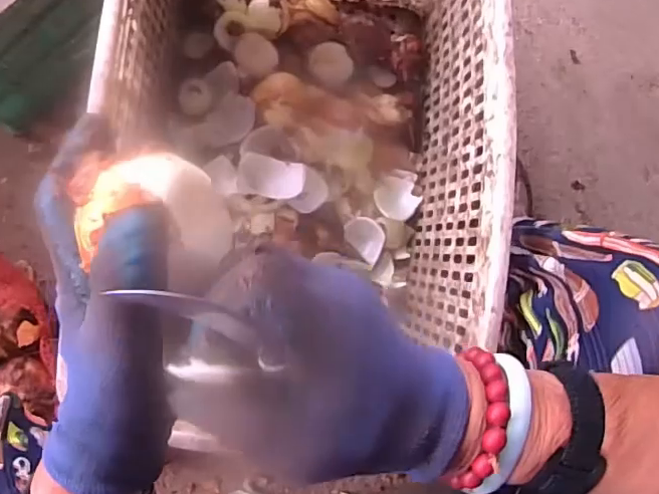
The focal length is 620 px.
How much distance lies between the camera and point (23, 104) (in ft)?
2.32

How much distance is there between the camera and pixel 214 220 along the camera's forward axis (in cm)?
27.8

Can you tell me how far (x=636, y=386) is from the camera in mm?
298

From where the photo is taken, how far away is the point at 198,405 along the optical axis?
25.1cm

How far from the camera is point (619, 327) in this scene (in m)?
0.36

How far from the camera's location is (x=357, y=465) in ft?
0.82

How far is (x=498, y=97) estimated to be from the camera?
1.714 ft

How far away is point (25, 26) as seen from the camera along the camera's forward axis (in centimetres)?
55.5
